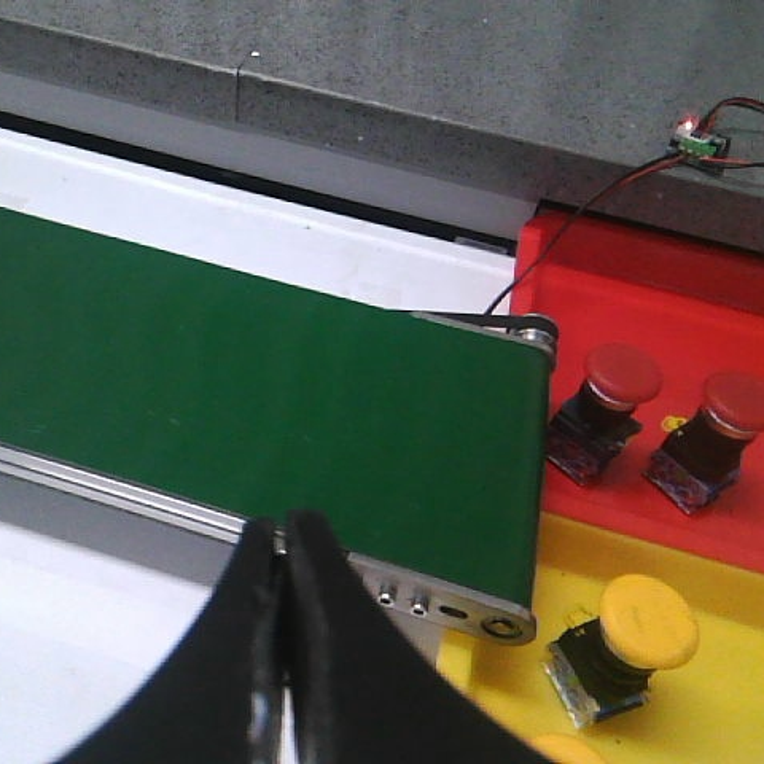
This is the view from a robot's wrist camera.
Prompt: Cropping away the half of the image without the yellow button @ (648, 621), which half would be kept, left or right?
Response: right

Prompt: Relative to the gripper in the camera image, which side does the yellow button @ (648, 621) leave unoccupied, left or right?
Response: left

